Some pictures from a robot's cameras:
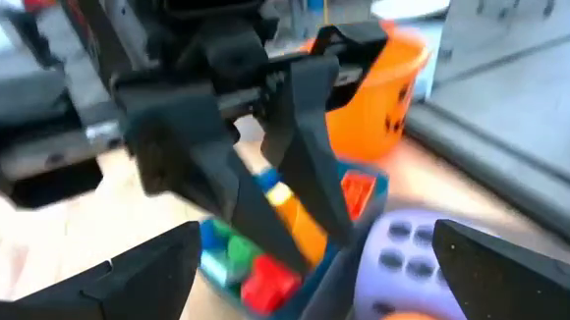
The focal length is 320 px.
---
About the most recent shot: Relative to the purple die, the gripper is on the left.
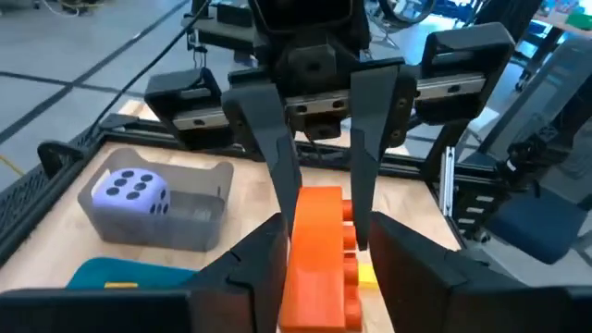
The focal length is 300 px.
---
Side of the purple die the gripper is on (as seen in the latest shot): right
